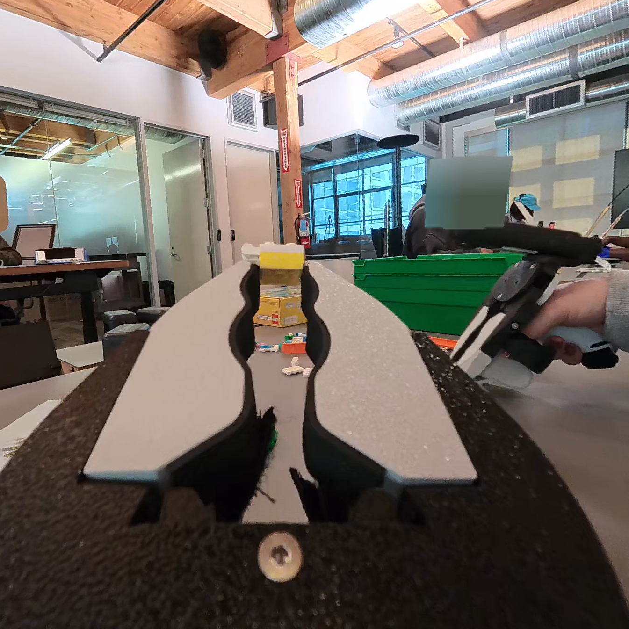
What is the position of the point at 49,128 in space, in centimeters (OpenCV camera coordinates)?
(-259.2, -180.9, 331.7)

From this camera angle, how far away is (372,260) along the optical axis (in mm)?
730

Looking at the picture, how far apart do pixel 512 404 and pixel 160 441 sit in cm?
38.1

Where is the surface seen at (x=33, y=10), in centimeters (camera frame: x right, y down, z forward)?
(-248.7, -268.3, 293.7)

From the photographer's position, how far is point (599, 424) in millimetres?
340

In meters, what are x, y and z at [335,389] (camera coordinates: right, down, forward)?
(0.004, 0.016, 0.080)

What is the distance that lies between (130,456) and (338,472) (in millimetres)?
38

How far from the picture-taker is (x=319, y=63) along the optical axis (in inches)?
191.16

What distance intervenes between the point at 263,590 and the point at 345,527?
0.01 m

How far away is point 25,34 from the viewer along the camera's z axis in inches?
117.27

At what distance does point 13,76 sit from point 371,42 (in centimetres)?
394.0

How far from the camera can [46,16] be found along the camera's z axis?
3.02m

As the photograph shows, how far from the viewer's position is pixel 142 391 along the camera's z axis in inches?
2.96

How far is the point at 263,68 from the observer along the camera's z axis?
397.8cm

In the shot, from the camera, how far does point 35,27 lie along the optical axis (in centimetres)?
302.9

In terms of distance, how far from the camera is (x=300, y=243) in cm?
411.5
